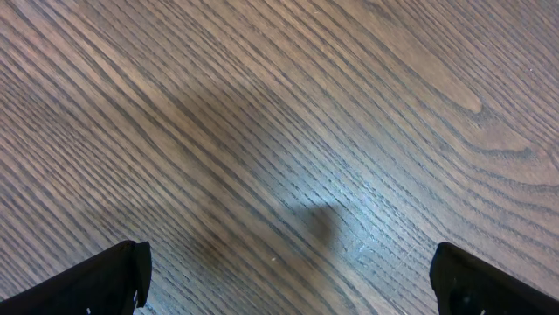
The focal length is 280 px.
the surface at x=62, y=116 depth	14.0 cm
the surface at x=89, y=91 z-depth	14.3 cm
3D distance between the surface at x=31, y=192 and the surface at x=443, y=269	17.8 cm
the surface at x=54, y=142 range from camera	13.8 cm
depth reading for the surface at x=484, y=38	17.4 cm
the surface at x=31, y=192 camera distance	13.5 cm
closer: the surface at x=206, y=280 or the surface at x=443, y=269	the surface at x=443, y=269
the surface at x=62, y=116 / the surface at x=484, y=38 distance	24.4 cm
